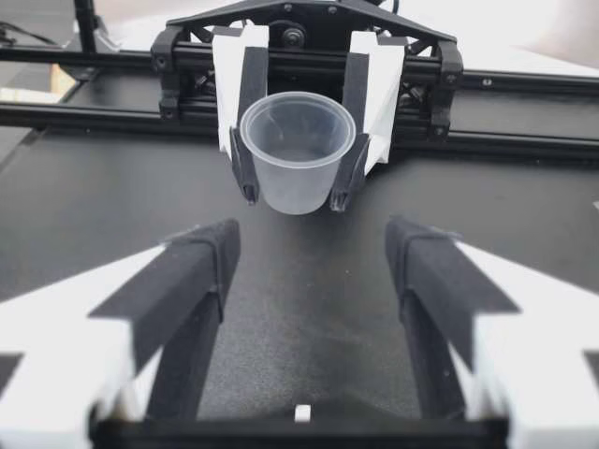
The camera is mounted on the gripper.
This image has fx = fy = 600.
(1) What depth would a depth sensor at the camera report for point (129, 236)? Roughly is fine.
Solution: 20 inches.
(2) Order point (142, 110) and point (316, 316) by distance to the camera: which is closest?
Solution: Point (316, 316).
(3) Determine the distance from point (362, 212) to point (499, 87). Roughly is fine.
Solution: 14 inches.
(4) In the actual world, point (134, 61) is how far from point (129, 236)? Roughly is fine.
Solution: 14 inches.
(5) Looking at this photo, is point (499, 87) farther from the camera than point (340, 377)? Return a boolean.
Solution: True
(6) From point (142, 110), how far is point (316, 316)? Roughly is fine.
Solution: 14 inches.
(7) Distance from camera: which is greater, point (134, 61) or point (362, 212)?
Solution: Point (134, 61).
